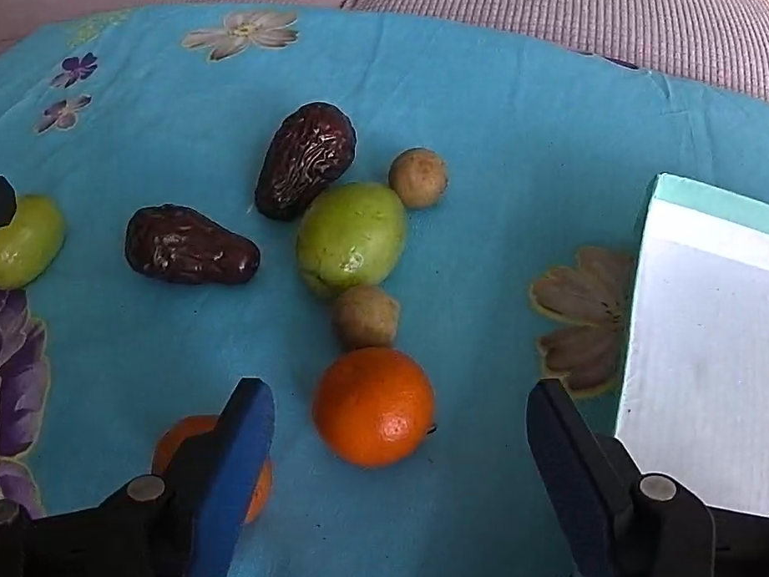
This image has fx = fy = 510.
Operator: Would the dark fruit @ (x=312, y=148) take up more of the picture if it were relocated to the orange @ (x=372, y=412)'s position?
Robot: yes
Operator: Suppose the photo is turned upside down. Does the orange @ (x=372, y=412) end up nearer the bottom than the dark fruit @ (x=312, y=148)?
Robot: no
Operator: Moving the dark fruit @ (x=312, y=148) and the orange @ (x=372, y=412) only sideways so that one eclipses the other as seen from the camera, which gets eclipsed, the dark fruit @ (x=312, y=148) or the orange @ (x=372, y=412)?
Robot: the dark fruit
